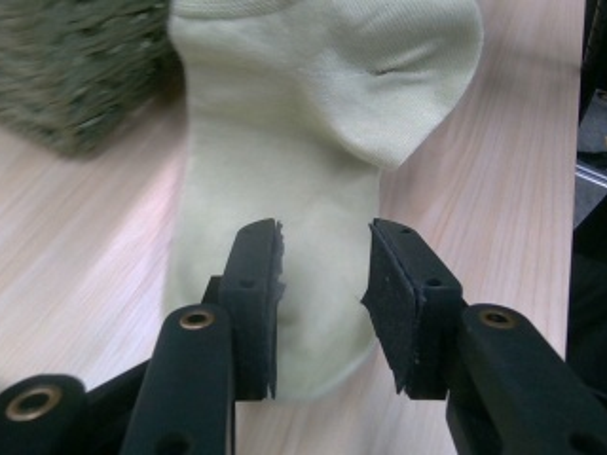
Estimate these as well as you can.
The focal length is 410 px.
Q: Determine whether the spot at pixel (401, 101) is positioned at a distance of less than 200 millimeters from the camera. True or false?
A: true
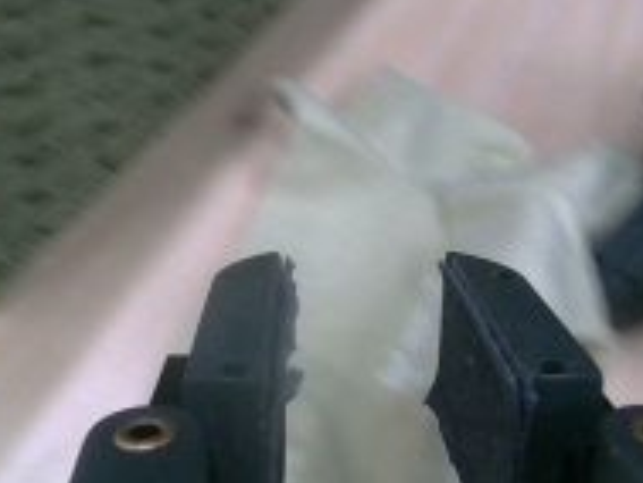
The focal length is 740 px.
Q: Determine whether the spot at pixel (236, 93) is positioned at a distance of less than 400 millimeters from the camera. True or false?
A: true
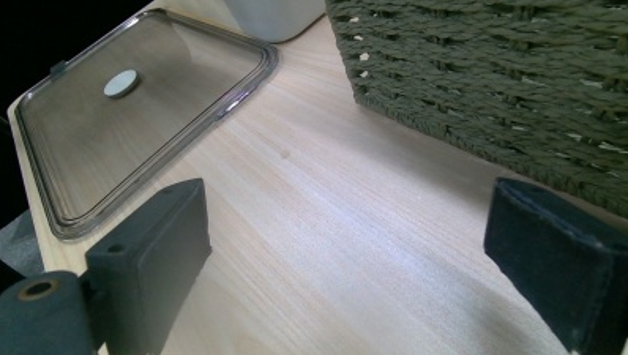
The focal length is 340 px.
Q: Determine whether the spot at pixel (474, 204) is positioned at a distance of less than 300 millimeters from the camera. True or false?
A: true
